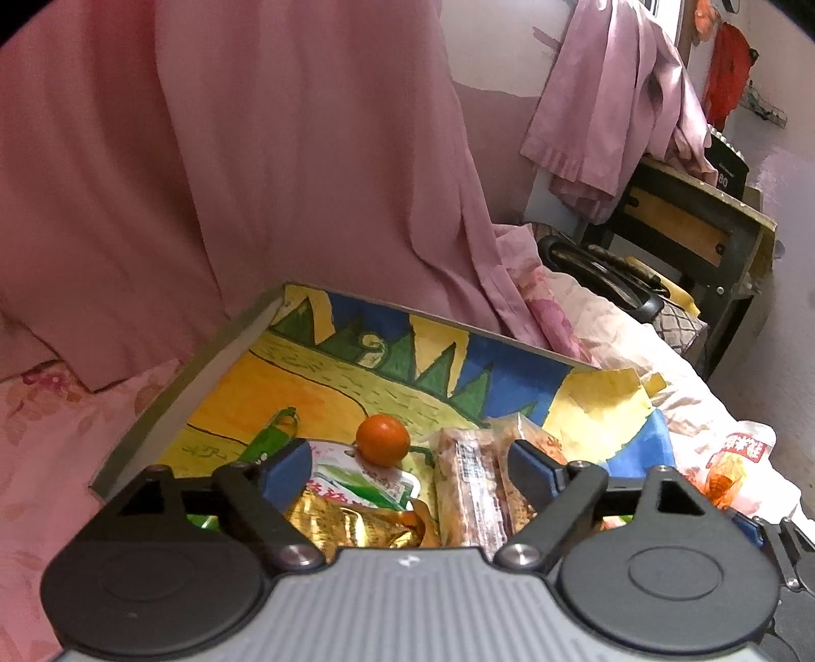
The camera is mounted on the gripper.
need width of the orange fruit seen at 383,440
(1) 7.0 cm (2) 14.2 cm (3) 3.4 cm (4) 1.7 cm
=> (3) 3.4 cm
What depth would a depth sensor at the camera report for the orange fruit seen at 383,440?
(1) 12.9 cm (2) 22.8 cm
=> (2) 22.8 cm
